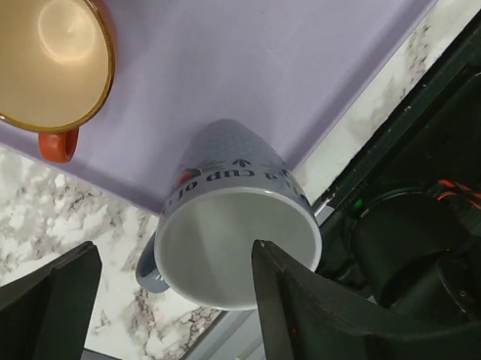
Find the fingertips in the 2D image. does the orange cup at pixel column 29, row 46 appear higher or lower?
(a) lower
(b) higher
(b)
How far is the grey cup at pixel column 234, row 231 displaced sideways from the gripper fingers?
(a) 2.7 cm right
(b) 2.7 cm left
(a)
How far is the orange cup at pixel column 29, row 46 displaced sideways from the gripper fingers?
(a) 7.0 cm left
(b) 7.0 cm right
(a)
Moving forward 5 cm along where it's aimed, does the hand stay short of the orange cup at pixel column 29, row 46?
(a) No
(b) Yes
(b)
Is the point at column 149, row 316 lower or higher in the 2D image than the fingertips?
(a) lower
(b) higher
(a)
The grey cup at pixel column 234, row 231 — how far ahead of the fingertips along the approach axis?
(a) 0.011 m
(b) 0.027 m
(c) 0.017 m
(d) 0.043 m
(b)
